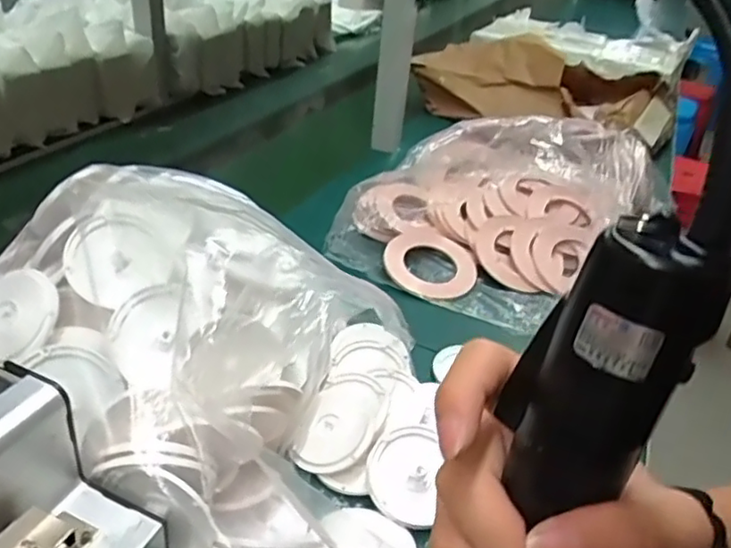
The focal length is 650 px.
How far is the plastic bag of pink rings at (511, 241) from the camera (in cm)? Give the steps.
Edges: (339, 206), (671, 204)
Real size ≈ 39.5 cm
Size in the image = √((671 - 339)² + (206 - 204)²) = 332 px
Depth = focal length × real size / size in the image = 650 × 39.5 / 332 = 77.3 cm
